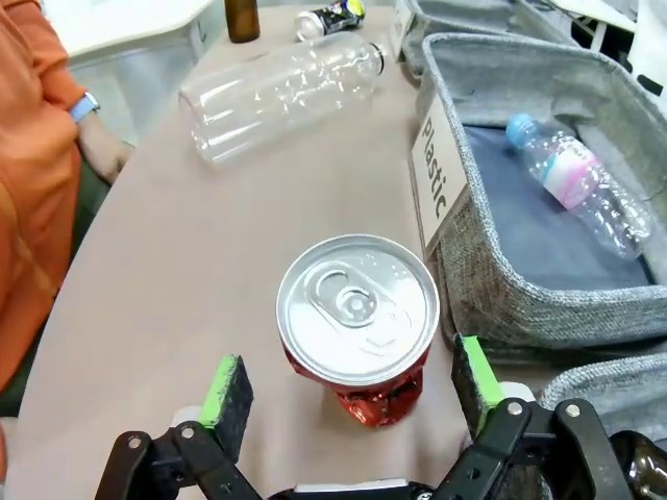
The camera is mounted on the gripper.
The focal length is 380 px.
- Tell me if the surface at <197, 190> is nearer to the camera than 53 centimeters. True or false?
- true
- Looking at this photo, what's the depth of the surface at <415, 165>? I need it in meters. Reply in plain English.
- The range from the camera to the surface at <415, 165> is 0.324 meters.
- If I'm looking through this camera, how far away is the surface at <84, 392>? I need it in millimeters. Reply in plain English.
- The z-distance from the camera to the surface at <84, 392> is 212 millimeters.
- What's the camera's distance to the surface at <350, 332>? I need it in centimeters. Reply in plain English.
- The z-distance from the camera to the surface at <350, 332> is 11.3 centimeters.
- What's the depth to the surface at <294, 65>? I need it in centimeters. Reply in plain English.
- The distance between the lens and the surface at <294, 65> is 32.8 centimeters.
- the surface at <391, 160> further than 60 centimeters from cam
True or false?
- false
